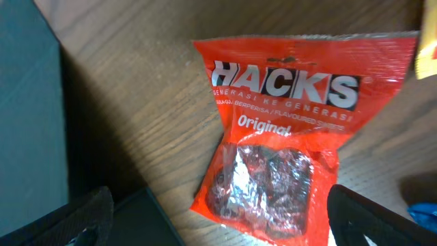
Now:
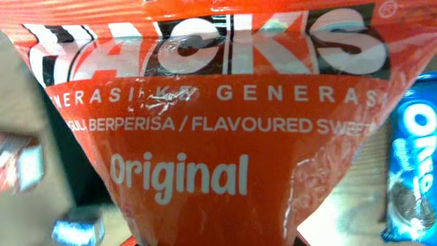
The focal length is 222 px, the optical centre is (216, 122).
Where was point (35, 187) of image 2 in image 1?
out of view
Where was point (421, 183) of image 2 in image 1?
out of view
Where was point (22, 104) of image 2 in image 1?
out of view
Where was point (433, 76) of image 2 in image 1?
out of view
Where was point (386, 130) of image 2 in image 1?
out of view
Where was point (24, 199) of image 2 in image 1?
out of view
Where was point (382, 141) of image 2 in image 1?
out of view
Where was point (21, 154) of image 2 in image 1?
out of view
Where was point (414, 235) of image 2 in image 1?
out of view
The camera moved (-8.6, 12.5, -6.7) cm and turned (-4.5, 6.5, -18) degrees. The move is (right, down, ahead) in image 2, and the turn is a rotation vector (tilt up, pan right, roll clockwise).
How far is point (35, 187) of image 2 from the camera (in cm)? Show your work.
Same point in image 1: out of view, so can't triangulate
Depth ≈ 38.3 cm
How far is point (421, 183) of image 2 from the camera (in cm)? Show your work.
Same point in image 1: out of view, so can't triangulate
Depth ≈ 21.2 cm
